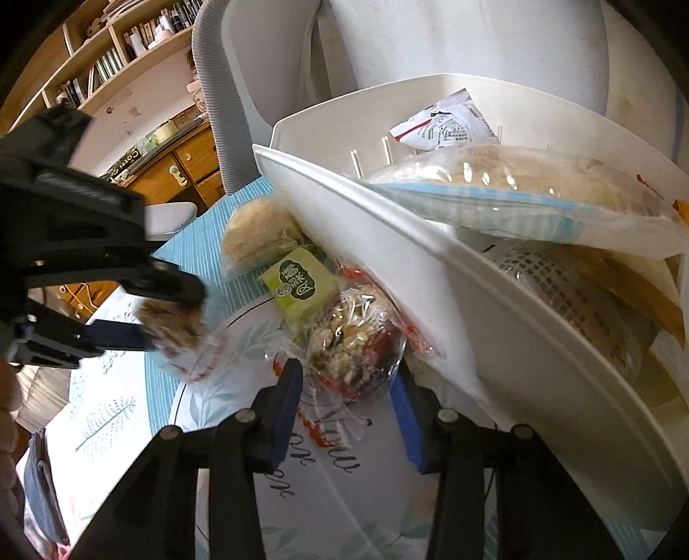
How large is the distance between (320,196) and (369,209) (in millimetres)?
38

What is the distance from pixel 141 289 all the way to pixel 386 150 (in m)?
0.237

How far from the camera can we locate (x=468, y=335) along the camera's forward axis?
2.85 inches

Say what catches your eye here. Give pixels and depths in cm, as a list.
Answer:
- pale wrapped cake [259, 237]: 18.2 cm
- white basket [388, 241]: 7.9 cm
- green packet [302, 284]: 16.3 cm

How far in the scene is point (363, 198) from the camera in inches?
2.95

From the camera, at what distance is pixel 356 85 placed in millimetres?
331

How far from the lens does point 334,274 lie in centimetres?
16.3

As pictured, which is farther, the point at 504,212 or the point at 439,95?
the point at 439,95

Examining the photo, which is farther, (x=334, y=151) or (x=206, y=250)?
(x=206, y=250)

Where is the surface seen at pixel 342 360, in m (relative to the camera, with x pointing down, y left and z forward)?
(0.028, 0.002, 0.112)

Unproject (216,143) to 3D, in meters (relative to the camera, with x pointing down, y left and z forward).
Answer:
(-0.207, 0.173, 0.279)

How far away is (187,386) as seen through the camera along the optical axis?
0.158 metres

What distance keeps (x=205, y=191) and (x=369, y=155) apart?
33.18 inches

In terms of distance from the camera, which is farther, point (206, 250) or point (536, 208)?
point (206, 250)

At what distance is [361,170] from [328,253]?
0.114 m

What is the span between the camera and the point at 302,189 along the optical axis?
119mm

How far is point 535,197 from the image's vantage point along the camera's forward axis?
0.062 m

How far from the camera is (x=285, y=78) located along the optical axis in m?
0.365
